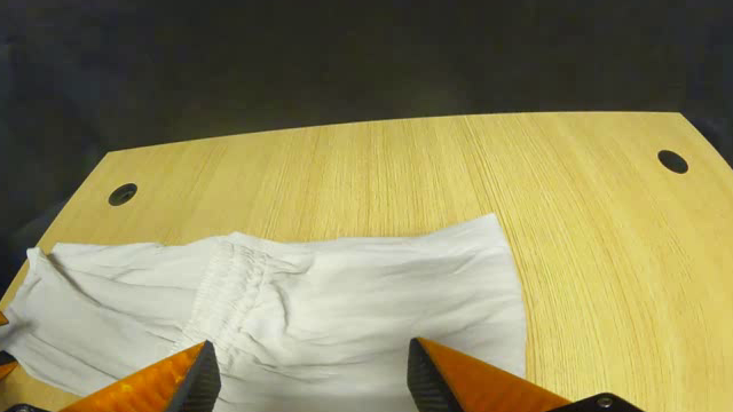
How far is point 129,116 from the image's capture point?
1.673ft

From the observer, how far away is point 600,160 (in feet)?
1.411

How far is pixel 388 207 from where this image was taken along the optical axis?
0.431m

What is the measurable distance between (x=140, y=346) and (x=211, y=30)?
0.431 m

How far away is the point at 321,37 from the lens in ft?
1.325

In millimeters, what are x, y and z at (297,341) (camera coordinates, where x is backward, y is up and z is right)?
(-275, -125, -52)

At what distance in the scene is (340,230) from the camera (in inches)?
16.29

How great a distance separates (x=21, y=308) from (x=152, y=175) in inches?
13.57

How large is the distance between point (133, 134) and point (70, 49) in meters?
0.222

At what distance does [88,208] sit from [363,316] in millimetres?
545

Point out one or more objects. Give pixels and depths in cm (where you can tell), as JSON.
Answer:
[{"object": "gathered elastic waist", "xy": [234, 274], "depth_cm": 29.3}, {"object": "wooden table", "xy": [633, 274]}]

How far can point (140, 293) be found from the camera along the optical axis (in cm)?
35.2

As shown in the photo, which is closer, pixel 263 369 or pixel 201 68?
pixel 263 369

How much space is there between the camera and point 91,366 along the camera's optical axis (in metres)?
0.275

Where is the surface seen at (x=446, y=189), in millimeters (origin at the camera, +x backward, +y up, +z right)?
(-440, 22, 98)

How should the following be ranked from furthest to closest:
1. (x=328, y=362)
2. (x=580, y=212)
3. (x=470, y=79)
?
(x=470, y=79)
(x=580, y=212)
(x=328, y=362)

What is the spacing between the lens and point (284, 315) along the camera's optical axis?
28.9cm
